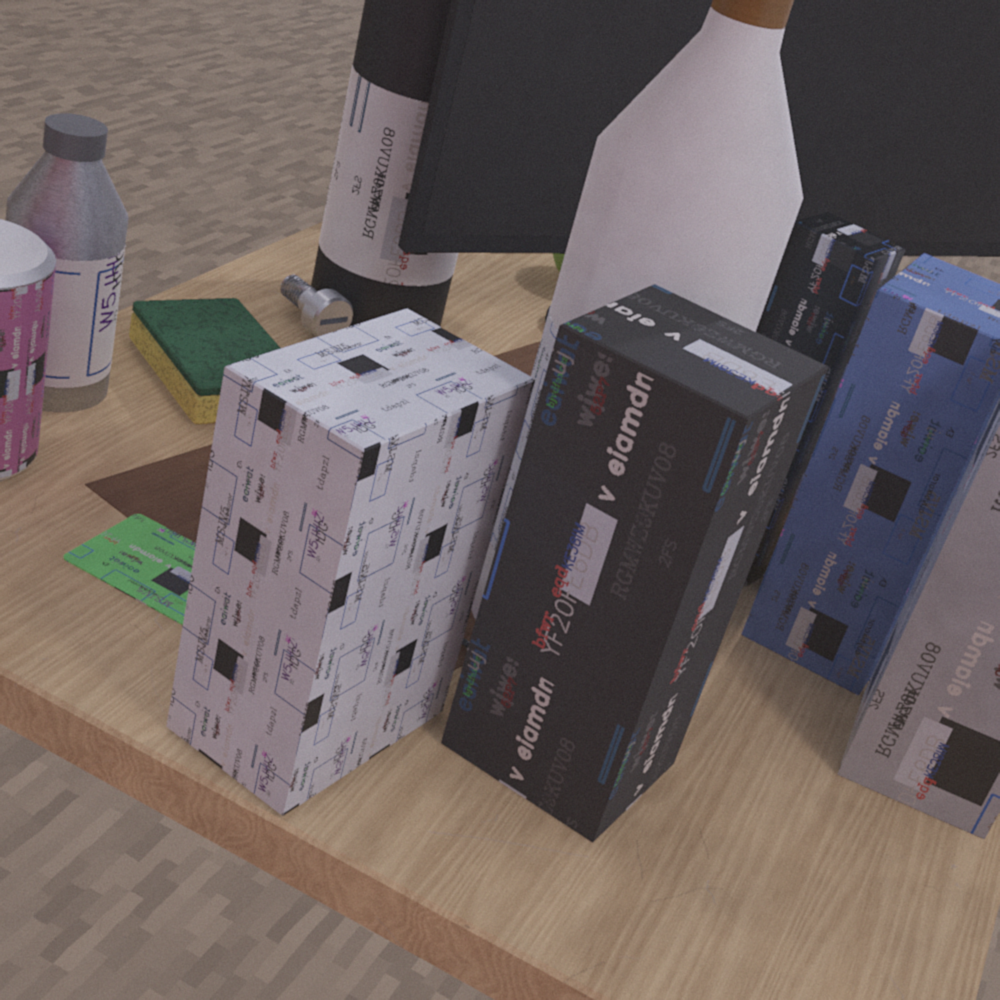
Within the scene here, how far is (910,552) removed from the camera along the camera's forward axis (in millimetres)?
706

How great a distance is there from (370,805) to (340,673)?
68 millimetres

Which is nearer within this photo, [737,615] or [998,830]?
[998,830]

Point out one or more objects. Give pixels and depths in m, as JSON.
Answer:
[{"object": "box", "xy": [882, 472], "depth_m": 0.700}, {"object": "bottle", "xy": [83, 251], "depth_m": 0.750}]

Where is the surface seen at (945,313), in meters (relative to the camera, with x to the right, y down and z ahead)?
(0.194, -0.081, 0.663)

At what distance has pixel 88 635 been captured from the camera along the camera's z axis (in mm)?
648

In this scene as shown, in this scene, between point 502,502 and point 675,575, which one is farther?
point 502,502

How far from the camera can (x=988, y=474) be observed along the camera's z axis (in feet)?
1.987

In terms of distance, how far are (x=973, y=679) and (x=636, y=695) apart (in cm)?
16.4

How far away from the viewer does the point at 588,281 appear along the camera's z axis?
0.624 meters

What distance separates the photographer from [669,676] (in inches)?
23.14

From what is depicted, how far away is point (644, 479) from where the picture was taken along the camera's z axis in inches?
21.37

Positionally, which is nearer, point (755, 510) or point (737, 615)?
point (755, 510)

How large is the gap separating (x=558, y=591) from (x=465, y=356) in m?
0.096

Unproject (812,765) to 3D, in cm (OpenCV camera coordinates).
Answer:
(14.2, 12.1, 69.1)

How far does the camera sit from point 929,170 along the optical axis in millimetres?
1029

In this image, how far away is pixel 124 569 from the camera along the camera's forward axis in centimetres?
69.0

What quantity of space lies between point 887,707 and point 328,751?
0.815 feet
